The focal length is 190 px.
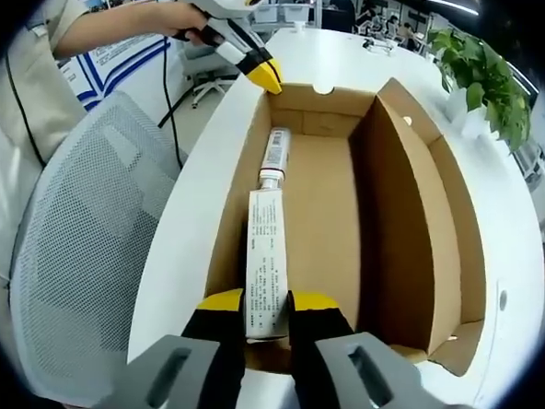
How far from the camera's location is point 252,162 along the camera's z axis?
193 mm

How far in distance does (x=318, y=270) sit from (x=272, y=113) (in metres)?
0.215

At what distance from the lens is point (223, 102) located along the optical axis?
0.362m

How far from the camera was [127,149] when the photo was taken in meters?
0.204

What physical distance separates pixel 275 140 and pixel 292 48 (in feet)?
2.119

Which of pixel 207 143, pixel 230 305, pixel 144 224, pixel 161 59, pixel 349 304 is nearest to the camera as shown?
pixel 230 305

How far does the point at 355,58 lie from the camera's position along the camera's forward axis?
0.534 m

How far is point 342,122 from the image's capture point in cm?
25.4

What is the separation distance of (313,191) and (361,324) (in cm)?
16.6

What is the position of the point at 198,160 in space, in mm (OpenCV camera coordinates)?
(-114, -68, 278)

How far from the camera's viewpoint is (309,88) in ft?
0.718

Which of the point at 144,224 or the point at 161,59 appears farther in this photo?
the point at 161,59

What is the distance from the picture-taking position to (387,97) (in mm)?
206

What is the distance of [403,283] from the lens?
126 mm

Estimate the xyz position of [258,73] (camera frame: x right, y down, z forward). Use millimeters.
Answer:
(-16, -156, 192)

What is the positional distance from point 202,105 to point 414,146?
6.710ft

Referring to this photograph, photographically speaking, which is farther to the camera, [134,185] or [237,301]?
[134,185]
